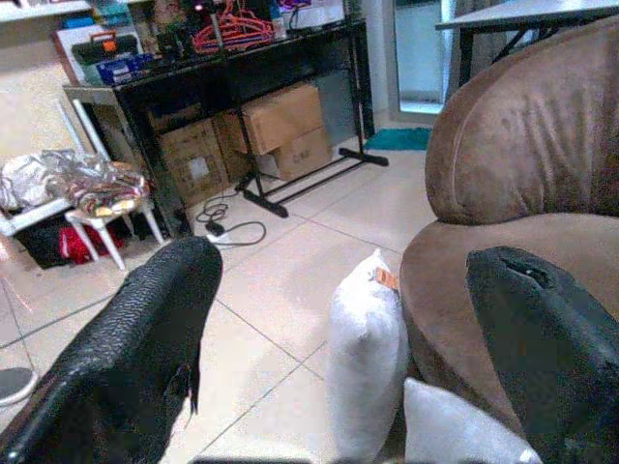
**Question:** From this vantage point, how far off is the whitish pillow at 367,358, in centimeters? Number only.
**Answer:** 66

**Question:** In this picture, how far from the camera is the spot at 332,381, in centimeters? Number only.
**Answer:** 76

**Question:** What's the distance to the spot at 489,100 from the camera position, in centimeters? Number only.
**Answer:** 76

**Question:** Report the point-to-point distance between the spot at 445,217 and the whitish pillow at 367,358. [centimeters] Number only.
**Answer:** 36

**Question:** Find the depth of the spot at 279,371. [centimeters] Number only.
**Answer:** 106

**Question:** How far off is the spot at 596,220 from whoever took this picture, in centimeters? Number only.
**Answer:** 76

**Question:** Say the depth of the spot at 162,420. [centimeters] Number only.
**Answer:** 7

